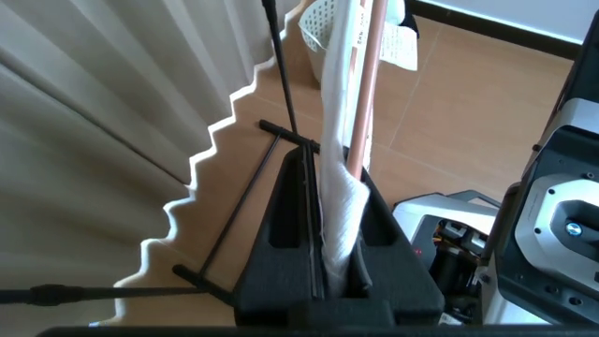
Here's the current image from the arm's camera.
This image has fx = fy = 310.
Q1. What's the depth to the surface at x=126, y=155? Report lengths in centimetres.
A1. 95.1 cm.

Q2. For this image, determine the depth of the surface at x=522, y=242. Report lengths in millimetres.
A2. 399 mm.

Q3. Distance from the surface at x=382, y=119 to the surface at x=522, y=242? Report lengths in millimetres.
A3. 1133 mm.

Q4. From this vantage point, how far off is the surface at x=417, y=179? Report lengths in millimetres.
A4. 1353 mm.

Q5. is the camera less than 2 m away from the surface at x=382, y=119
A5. Yes.

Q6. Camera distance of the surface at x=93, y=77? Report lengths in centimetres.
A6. 75.4 cm.

